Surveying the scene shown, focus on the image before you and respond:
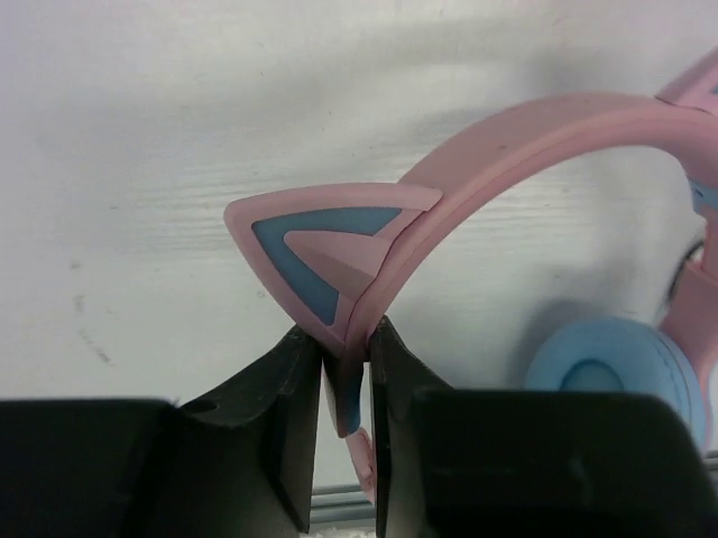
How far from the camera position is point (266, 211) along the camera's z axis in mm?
104

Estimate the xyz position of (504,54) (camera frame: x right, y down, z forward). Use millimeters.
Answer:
(63, -97, 192)

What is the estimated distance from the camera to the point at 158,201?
20.8cm

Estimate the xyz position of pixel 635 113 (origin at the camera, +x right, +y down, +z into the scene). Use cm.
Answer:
(7.2, -4.3, 11.4)

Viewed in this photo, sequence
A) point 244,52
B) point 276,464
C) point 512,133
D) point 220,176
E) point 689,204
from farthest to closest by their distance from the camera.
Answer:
point 689,204 > point 220,176 > point 244,52 > point 512,133 > point 276,464

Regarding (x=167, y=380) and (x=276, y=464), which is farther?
(x=167, y=380)

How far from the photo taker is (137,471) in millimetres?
32

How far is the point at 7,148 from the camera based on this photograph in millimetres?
194

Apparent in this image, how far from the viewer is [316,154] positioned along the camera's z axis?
8.04 inches

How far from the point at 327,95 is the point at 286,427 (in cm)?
16.2

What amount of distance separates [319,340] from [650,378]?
15.0cm

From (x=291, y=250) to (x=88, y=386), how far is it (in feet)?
0.690

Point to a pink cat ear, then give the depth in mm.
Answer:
(325,242), 109 mm

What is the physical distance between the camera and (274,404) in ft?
0.235

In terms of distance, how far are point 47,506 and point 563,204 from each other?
23.5 centimetres

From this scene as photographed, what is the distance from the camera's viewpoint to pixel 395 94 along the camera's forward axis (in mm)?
196

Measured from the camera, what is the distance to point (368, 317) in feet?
0.388

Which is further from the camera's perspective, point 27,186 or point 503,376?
point 503,376
